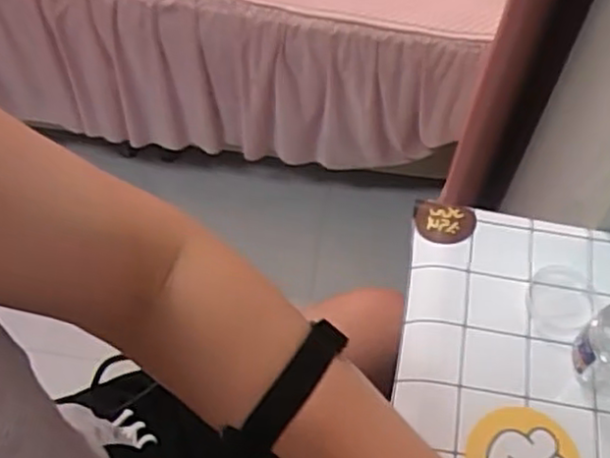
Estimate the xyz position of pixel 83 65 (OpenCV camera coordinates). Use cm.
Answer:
(-37.7, -27.8, 120.0)

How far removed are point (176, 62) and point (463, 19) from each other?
46.6 centimetres

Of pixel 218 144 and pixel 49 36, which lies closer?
pixel 49 36

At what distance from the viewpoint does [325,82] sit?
3.605 feet

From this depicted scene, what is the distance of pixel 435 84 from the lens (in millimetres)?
1083

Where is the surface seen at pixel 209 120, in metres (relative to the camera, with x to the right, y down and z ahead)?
(-0.170, -0.194, 1.247)

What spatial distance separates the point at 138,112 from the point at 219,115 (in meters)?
0.154

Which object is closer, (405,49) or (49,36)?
(405,49)

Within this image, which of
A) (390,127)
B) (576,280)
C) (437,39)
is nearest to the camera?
(576,280)

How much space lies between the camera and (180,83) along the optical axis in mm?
1190

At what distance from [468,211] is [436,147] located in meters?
0.612

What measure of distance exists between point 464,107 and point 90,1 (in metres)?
0.602

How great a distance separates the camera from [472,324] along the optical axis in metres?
0.520

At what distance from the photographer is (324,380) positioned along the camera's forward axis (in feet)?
1.245

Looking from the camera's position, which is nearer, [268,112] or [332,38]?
[332,38]

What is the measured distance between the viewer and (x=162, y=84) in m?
1.203

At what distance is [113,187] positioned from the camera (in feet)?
1.191

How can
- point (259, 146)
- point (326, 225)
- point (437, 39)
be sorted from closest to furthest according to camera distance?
1. point (437, 39)
2. point (259, 146)
3. point (326, 225)

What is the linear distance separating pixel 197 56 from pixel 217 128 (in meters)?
0.160

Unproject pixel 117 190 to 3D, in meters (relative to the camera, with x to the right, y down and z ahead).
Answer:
(-0.097, -0.020, 0.363)

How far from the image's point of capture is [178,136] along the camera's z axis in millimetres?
1294

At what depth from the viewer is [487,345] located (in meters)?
0.512

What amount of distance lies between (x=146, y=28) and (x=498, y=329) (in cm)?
80.6
